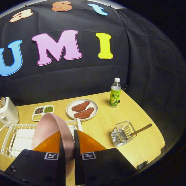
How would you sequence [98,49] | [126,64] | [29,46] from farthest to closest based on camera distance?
[126,64], [98,49], [29,46]

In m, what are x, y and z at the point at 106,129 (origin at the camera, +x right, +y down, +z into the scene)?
(0.078, 0.209, 0.392)

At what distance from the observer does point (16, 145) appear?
0.680ft

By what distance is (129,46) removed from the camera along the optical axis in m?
0.73

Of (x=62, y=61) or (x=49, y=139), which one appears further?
(x=62, y=61)

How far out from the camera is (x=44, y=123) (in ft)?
0.60

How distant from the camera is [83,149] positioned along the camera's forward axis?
77 mm

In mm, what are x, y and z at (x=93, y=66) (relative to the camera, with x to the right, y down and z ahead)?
(13, -250, 668)

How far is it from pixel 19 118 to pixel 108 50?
3.127 ft

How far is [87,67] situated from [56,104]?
0.41 meters

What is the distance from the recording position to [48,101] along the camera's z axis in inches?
25.33

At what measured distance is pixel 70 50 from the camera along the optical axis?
529 mm

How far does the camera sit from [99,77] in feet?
2.44

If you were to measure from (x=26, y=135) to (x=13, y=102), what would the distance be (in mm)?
439

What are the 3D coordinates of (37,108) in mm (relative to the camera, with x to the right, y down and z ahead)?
(-389, 128, 493)

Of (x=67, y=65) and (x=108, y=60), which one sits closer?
(x=67, y=65)

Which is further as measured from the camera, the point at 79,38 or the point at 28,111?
the point at 79,38

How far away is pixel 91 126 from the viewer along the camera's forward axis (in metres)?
0.41

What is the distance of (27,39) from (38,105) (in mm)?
603

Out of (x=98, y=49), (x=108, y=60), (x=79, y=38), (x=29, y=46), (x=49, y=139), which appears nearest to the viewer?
(x=49, y=139)

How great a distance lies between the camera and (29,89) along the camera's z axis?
52.2cm

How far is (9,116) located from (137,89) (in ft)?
3.83

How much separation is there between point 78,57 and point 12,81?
56.7 cm
